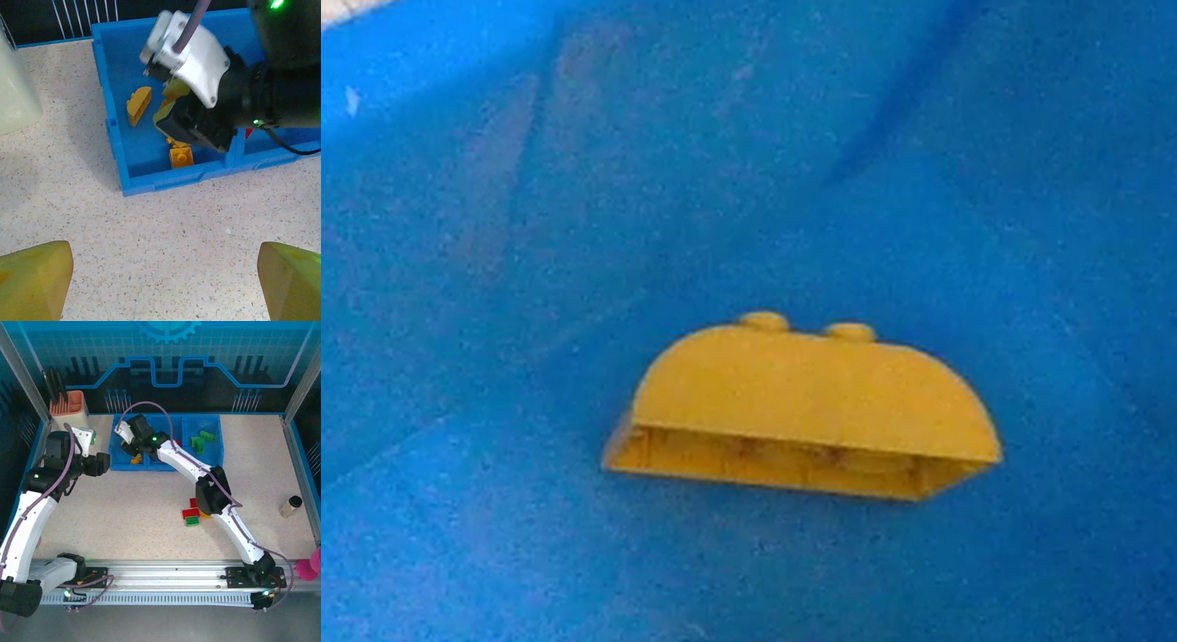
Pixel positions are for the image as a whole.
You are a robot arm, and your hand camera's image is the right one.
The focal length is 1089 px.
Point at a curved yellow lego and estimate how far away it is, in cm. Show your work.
Pixel: (804, 405)
Endpoints: (636, 387), (995, 423)
Size in the image = √((995 − 636)² + (423 − 387)²) = 361 px
True size ≈ 6.3 cm
Distance from the camera = focal length × true size / size in the image = 1089 × 6.3 / 361 = 19.0 cm
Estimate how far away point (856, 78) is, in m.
0.18
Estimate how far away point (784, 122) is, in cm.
17.9
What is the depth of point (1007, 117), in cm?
21.1
